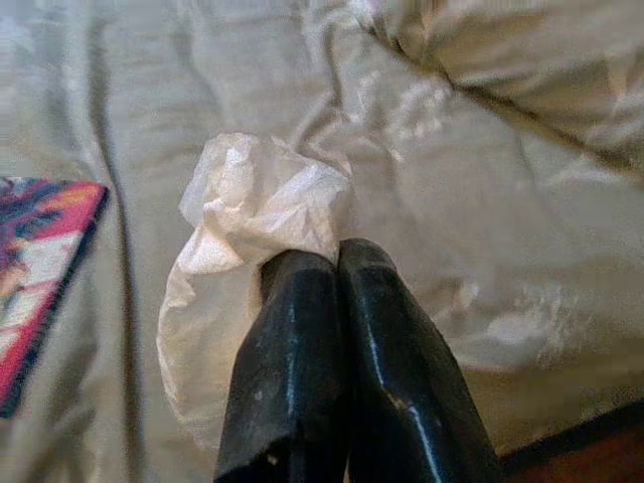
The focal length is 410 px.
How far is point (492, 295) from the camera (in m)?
0.310
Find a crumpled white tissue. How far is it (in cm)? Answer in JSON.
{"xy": [257, 217], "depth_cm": 9.4}
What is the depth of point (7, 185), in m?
0.343
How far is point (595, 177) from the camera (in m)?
0.360
